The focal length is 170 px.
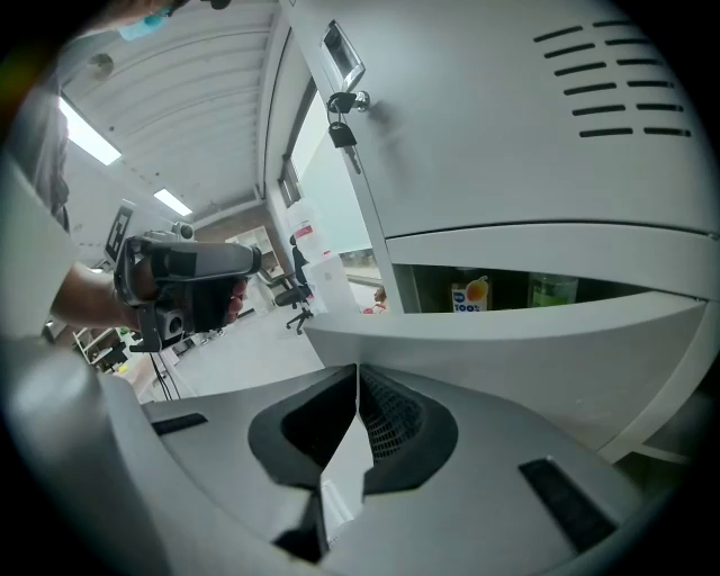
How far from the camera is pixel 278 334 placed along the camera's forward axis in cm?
234.3

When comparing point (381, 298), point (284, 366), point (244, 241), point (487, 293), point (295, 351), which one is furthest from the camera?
point (244, 241)

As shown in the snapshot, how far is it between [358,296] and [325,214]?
126.9cm

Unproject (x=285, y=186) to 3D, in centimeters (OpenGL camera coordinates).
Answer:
(-158.5, 215.7, -320.9)

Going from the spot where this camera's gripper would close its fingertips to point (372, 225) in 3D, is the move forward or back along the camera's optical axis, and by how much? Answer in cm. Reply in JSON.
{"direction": "forward", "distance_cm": 9.1}

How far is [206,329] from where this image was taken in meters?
0.159

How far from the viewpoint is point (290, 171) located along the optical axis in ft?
8.225

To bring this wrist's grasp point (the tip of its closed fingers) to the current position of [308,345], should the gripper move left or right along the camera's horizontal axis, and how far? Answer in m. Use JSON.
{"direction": "left", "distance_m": 0.558}

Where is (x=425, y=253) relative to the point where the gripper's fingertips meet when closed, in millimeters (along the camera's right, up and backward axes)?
(69, 83, -45)

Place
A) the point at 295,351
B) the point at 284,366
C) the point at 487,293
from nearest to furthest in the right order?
the point at 487,293 < the point at 284,366 < the point at 295,351

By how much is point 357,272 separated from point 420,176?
6.999 ft

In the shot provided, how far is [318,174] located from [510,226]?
2317mm

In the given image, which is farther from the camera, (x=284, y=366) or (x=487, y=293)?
(x=284, y=366)

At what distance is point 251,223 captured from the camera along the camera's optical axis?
12.357 ft

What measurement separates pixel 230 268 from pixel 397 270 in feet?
0.580

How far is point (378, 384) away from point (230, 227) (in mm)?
4971

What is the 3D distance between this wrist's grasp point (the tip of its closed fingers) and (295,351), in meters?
1.976

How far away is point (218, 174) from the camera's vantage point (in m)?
2.312

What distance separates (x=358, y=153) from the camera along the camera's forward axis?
0.519 feet

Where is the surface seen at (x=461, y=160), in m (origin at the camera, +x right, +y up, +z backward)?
(0.068, 0.083, -0.087)

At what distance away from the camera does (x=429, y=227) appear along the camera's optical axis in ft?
0.443

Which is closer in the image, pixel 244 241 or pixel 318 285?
pixel 318 285

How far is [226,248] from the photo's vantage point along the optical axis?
0.407 ft

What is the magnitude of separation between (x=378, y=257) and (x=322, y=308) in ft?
4.395

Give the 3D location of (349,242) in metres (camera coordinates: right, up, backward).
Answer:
(-0.115, 0.533, -2.040)

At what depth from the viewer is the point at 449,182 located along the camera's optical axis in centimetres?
10.2
